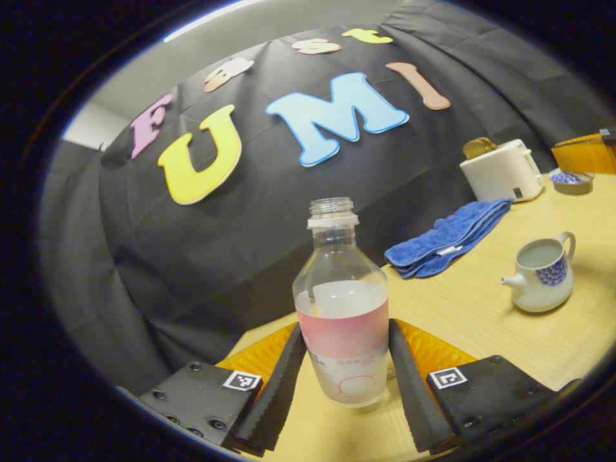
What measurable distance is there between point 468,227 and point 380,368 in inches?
17.51

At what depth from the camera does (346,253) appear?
115 millimetres

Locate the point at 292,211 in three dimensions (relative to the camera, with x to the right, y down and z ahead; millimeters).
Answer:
(-41, -59, 545)

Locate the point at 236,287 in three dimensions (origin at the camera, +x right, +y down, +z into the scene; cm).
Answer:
(-22.6, 19.5, 58.8)

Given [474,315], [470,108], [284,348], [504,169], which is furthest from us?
[470,108]

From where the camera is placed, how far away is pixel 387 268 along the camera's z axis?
0.52 m

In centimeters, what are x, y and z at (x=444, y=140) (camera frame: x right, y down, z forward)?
(42.1, -33.8, 48.7)

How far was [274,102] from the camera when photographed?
21.31 inches

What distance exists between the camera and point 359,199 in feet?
1.72

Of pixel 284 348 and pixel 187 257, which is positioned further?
pixel 187 257

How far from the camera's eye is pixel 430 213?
505 millimetres

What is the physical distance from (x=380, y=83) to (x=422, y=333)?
30.88 inches

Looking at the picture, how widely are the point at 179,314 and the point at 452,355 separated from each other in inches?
33.73

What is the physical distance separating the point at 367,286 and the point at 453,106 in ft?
2.69

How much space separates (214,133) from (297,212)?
0.44 meters

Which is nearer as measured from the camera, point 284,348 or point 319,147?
point 284,348

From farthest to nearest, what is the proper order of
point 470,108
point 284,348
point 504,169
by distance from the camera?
point 470,108 → point 504,169 → point 284,348

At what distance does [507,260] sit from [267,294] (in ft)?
1.99

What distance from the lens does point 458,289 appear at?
267 mm

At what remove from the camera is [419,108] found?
1.603 ft

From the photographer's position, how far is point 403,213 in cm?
51.4

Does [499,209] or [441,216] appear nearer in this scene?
[499,209]

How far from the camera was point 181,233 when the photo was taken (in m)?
0.60
